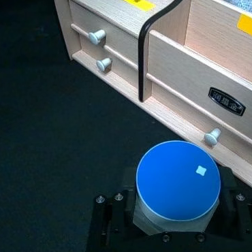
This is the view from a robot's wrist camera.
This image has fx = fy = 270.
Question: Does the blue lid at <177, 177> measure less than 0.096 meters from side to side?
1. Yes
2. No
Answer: 1. Yes

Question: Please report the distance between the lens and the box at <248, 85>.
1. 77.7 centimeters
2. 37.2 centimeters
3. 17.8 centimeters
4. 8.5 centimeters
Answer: 3. 17.8 centimeters

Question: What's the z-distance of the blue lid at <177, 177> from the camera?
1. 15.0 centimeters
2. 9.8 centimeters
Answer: 1. 15.0 centimeters

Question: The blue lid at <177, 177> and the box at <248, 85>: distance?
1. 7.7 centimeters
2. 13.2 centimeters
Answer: 1. 7.7 centimeters

